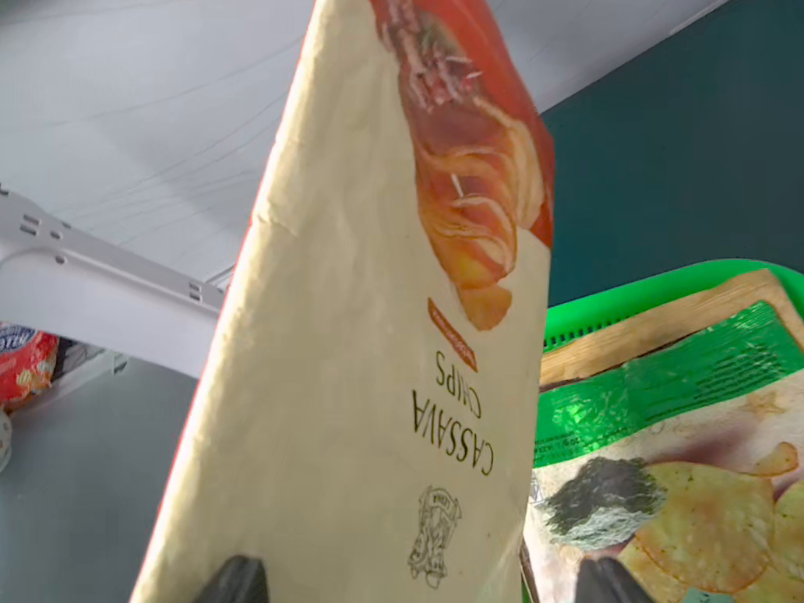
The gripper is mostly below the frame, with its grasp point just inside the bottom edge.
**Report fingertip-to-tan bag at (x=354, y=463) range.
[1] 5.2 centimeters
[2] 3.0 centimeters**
2

